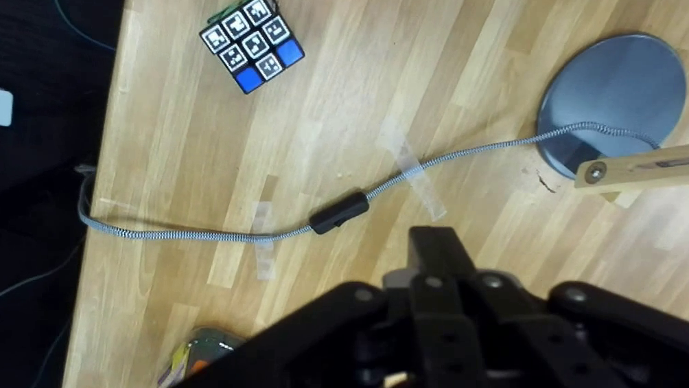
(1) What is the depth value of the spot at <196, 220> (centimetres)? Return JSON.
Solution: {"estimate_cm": 48.4}
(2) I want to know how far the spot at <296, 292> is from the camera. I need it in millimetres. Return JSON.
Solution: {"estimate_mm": 537}
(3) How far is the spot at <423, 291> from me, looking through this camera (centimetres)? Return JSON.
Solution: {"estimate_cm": 12.3}
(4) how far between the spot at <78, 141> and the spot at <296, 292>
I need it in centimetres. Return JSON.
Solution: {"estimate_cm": 87.2}
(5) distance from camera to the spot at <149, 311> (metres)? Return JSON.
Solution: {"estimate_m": 0.523}
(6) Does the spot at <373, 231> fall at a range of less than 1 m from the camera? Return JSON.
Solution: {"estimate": true}
